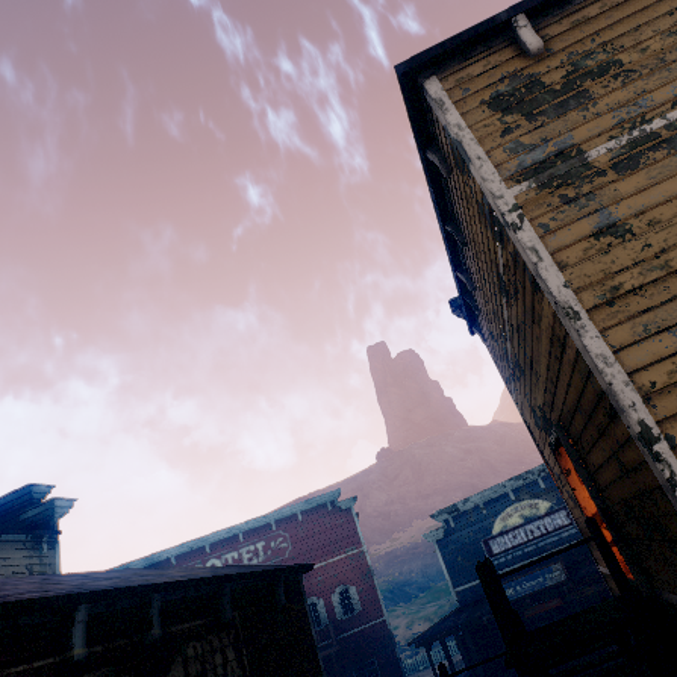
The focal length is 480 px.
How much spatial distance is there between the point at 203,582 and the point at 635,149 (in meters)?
7.45

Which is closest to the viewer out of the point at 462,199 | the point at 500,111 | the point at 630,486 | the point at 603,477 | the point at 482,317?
the point at 630,486

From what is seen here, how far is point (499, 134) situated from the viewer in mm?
5023

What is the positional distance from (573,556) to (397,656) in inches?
470

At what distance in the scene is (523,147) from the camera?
4.84 meters

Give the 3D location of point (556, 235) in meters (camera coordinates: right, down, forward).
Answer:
(2.08, -0.97, 4.36)

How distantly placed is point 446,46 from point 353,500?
2926cm

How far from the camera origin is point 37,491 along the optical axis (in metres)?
16.8

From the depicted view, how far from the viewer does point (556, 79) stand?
197 inches

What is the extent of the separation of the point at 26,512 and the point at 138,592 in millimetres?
12936

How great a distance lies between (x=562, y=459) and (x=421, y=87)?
20.4ft

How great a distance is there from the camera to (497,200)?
4.69m

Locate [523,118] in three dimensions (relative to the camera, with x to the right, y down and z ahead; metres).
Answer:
(2.01, -2.36, 4.99)

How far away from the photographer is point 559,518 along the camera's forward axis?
23.2 m

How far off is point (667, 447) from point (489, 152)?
10.9 feet

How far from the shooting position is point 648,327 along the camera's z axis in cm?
376

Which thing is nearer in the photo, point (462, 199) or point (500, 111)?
point (500, 111)

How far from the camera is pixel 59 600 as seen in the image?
498 cm

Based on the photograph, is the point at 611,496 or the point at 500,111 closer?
the point at 500,111

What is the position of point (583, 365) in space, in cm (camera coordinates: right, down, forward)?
(227, 25, 420)

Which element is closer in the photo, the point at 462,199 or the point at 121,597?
the point at 121,597

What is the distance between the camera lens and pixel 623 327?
3.84 m

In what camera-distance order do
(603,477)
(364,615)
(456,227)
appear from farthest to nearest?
(364,615), (456,227), (603,477)
